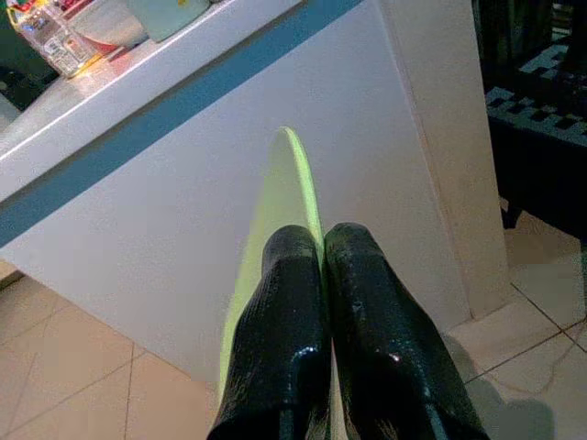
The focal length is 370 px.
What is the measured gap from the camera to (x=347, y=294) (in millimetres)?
68

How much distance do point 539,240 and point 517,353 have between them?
291 millimetres

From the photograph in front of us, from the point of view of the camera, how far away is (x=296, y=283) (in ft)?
0.228

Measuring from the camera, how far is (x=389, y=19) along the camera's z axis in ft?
1.316

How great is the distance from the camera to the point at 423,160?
53.5cm

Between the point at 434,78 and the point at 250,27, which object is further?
the point at 434,78

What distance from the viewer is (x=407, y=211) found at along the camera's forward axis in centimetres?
58.7

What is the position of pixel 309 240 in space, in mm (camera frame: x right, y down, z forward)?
(4, 5, 89)

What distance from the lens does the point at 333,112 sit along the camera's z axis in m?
0.452

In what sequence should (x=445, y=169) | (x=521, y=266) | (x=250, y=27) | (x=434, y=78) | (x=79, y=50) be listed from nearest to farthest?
(x=250, y=27)
(x=434, y=78)
(x=445, y=169)
(x=79, y=50)
(x=521, y=266)

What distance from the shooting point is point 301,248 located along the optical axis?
3.22 inches

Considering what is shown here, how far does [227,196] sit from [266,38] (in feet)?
0.643

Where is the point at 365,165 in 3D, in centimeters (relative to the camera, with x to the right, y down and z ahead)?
(10.2, -7.3, 51.3)

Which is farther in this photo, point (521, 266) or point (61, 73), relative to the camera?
point (521, 266)

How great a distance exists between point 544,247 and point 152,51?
941mm

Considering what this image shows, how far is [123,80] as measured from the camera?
14.13 inches

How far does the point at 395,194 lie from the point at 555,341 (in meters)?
0.528
